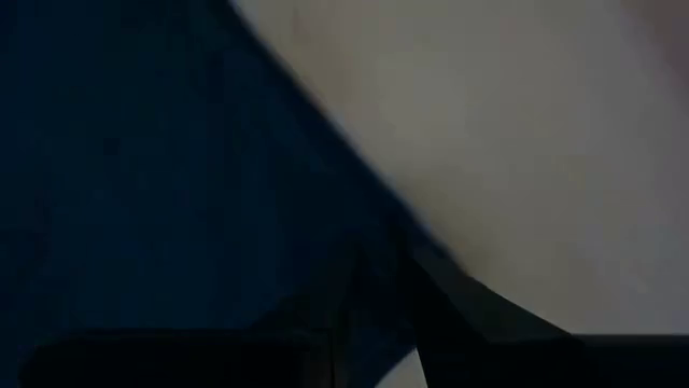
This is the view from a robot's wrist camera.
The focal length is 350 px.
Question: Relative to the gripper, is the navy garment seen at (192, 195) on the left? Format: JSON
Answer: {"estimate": true}

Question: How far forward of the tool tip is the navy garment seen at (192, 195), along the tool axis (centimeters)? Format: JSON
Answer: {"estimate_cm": 2.6}

